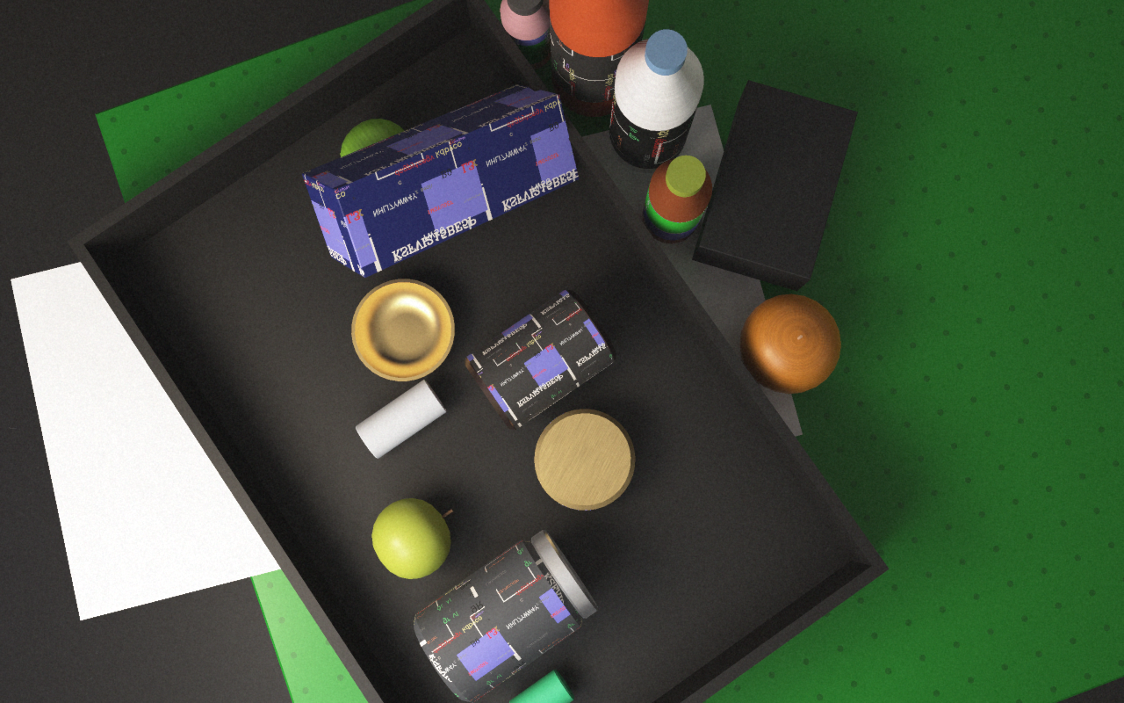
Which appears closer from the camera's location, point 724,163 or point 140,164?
point 724,163

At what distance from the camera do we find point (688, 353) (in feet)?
3.477

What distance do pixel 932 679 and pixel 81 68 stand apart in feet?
4.668

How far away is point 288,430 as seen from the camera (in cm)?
105.3

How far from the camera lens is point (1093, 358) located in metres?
1.063

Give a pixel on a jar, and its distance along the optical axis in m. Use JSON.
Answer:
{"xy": [503, 617], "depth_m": 0.949}

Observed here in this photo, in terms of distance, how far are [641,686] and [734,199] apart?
16.48 inches

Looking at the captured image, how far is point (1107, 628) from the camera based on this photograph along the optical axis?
3.399 feet

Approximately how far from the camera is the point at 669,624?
1.033 m

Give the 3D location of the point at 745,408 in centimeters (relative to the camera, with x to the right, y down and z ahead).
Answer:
(15.8, 4.9, 104.0)

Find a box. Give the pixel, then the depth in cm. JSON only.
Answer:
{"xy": [442, 177], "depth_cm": 95.6}

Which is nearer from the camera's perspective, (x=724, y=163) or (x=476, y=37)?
(x=724, y=163)

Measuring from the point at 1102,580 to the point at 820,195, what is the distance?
0.411 metres

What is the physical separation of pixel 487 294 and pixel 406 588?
26.3cm

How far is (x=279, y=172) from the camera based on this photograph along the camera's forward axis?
42.52 inches

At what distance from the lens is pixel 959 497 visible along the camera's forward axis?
1.050 m

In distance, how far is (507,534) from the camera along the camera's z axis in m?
1.042

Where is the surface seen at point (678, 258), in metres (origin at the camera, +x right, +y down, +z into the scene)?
(0.103, -0.082, 1.073)
